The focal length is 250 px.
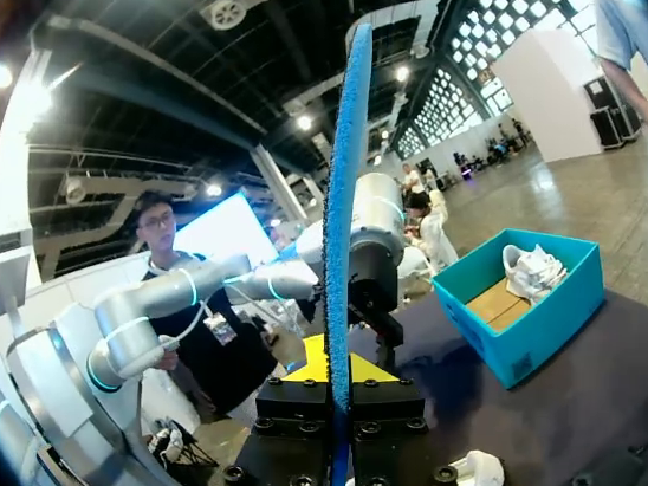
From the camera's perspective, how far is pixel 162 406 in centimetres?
196.6

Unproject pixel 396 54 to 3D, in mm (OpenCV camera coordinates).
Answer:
(1851, -5254, 5205)

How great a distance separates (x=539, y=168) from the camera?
3748 millimetres

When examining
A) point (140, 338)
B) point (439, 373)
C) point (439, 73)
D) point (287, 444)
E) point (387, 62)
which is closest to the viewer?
point (287, 444)

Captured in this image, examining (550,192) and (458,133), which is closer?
(550,192)

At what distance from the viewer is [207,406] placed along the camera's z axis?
2351 millimetres

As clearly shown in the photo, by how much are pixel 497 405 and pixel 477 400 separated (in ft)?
0.155

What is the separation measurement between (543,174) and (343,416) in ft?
18.475

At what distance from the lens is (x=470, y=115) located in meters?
5.811

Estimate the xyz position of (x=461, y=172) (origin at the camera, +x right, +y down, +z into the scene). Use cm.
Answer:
(413.7, -225.6, 655.1)

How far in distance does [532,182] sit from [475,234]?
2020mm

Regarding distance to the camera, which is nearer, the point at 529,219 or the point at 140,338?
the point at 140,338

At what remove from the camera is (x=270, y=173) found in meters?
6.503

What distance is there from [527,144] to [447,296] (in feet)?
25.308

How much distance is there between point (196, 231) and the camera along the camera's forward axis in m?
1.847

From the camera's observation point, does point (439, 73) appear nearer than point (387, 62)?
No

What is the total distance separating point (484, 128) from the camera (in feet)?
18.715

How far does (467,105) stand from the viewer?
18.788 ft

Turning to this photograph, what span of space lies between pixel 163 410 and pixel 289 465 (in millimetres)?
3228

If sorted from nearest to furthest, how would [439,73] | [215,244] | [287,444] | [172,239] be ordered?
1. [287,444]
2. [172,239]
3. [215,244]
4. [439,73]

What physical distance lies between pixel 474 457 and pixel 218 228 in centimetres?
205.2

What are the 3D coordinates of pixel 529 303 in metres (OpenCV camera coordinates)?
(0.503, 0.138, 0.445)

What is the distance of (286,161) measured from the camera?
24.305 feet
